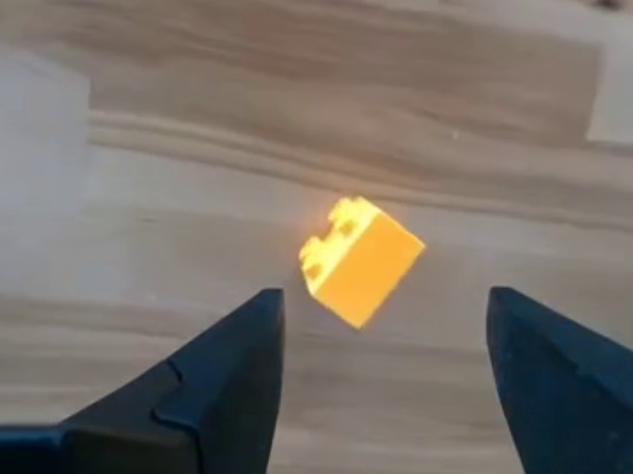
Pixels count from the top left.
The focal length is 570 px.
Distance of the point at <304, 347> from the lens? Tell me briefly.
202 millimetres.
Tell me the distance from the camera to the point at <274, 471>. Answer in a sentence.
I'd estimate 210 millimetres.
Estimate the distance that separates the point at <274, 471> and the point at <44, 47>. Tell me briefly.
Straight line: 164 millimetres.
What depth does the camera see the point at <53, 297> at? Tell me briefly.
191 millimetres, roughly.
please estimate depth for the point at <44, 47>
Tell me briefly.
Looks like 177 millimetres.
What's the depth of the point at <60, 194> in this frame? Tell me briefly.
Looks like 186 millimetres.
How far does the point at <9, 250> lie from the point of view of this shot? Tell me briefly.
Around 187 millimetres.
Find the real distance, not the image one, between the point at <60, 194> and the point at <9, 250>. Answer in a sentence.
The distance is about 25 millimetres.
